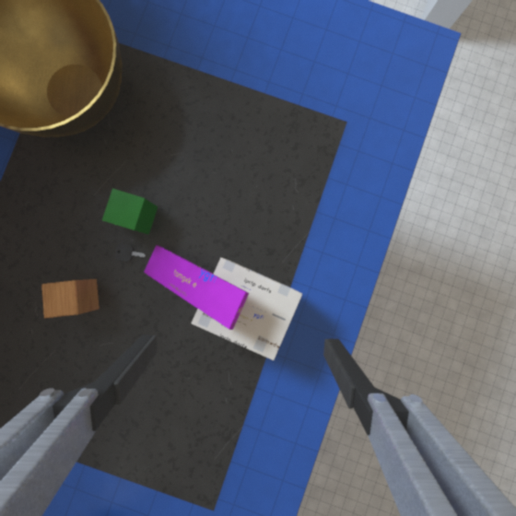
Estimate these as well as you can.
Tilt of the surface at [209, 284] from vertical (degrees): 58°
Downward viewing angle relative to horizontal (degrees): 88°
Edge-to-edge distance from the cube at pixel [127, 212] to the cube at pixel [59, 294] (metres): 0.080m
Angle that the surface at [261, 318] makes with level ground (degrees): 0°
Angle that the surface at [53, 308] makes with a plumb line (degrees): 90°
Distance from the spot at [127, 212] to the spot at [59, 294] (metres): 0.129m
